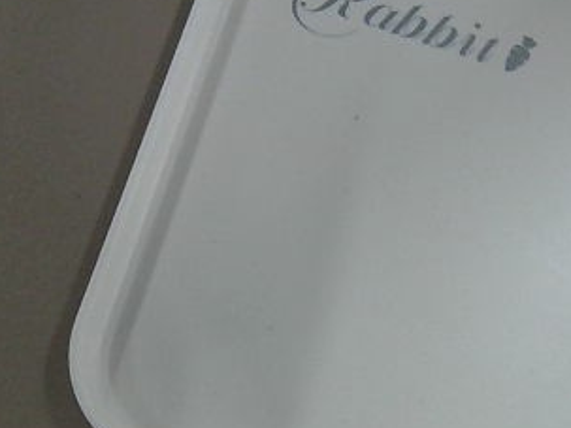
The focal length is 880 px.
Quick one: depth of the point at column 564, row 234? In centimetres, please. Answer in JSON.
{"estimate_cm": 30}
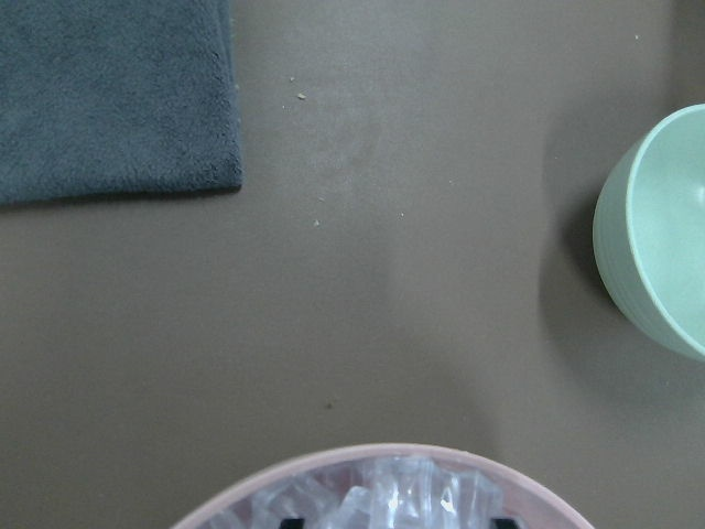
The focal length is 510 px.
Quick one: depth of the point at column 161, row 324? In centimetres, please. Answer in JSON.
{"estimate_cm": 23}
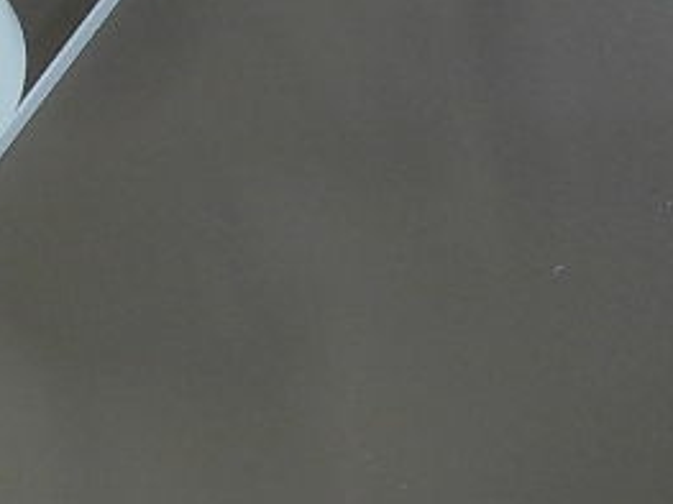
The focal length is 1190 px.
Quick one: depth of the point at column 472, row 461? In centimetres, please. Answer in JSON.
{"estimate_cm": 39}
